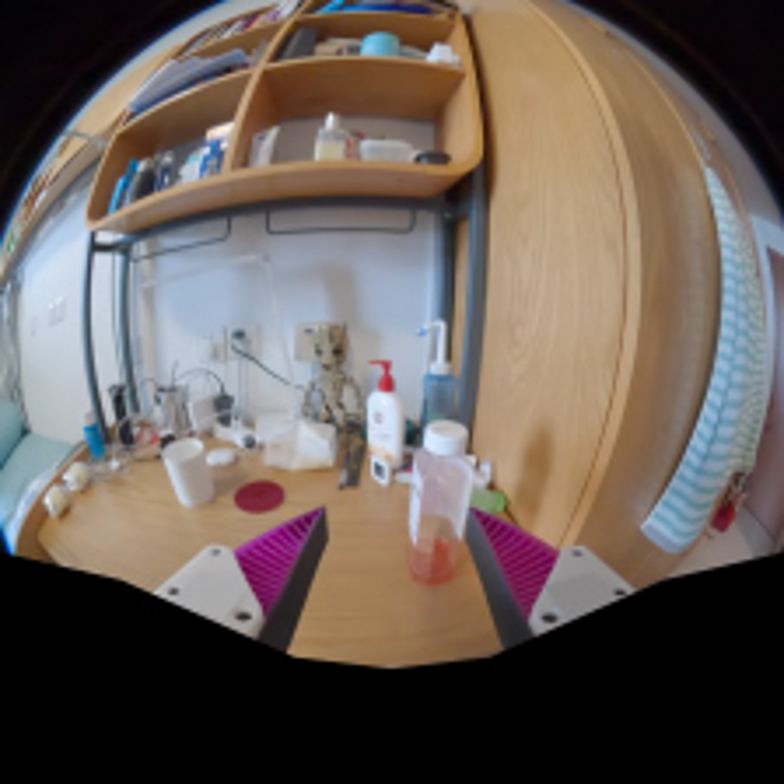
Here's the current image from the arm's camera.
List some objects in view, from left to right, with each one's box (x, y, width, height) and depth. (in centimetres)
- white cup: [161, 438, 53, 70]; 36.8 cm
- dark red round coaster: [234, 483, 50, 31]; 43.5 cm
- Groot figurine: [301, 326, 59, 104]; 60.4 cm
- clear plastic bottle: [315, 112, 35, 49]; 34.2 cm
- white pump bottle: [368, 360, 38, 109]; 50.4 cm
- clear plastic bottle: [410, 420, 62, 164]; 26.5 cm
- green object: [469, 490, 39, 24]; 43.7 cm

